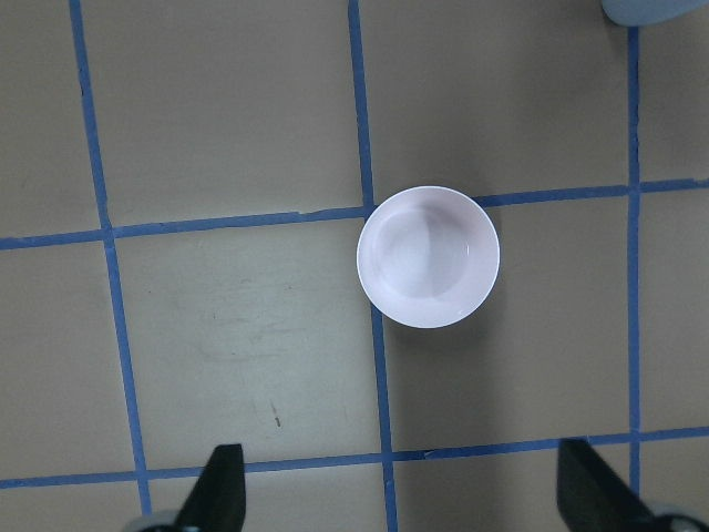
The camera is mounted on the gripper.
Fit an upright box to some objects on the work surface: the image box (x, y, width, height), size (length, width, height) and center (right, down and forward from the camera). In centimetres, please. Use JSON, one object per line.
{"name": "white plate", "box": [357, 186, 143, 142], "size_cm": [11.9, 11.7, 3.7], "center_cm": [6.3, -0.9, 45.5]}

